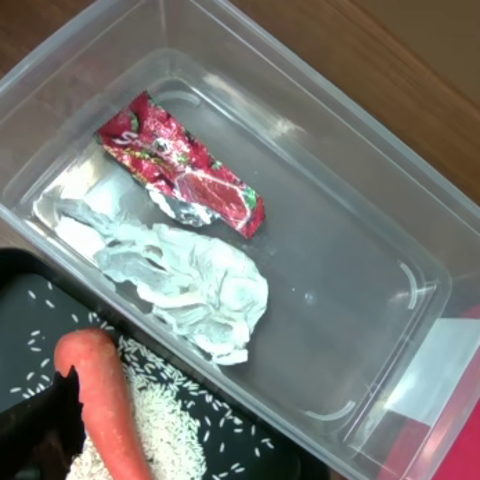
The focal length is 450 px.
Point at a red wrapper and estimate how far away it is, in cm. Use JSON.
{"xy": [148, 140], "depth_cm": 34.5}
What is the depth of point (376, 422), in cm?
33.1
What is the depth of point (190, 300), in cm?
30.6
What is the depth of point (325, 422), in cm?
34.1
